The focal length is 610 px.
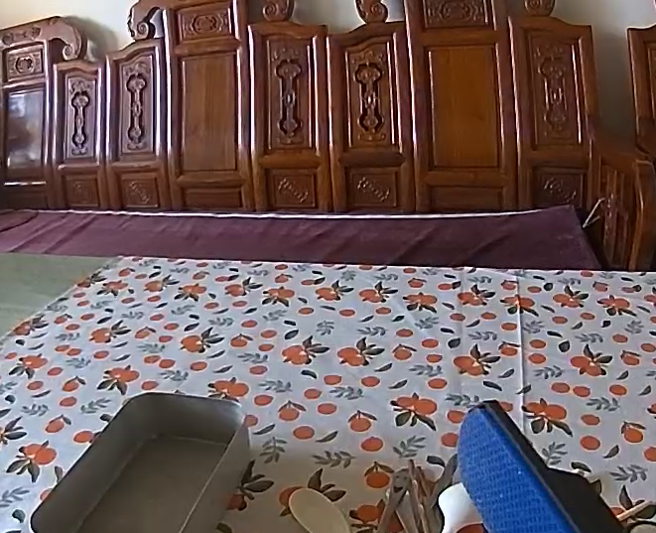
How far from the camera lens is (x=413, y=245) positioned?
4.337ft

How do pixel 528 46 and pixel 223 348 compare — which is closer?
pixel 223 348

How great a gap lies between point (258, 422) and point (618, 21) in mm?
1393

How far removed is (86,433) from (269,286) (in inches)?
15.65

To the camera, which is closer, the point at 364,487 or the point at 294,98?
the point at 364,487

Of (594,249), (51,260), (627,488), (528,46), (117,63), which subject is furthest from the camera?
(117,63)

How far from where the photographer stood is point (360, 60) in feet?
5.073

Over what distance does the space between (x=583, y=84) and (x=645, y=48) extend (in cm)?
20.7

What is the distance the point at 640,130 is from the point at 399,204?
26.25 inches

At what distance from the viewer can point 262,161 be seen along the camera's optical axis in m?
1.656

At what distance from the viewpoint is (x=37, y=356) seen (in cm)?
74.4

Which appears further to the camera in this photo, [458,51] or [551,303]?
[458,51]

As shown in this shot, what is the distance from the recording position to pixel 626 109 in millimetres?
1456

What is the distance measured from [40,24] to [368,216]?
4.164 feet

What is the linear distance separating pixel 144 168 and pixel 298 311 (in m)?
1.105

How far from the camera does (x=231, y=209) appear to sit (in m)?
1.694

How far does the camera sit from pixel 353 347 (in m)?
0.740

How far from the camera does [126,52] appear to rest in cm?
171.4

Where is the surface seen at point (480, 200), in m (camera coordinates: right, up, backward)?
(0.391, 0.161, -1.516)

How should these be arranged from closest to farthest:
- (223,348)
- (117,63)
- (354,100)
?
(223,348) → (354,100) → (117,63)

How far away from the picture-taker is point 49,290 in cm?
95.4

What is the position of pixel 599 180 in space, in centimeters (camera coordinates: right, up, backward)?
(64.6, 19.1, -132.8)

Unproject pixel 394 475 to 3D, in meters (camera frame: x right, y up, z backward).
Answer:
(0.064, -0.185, -0.522)
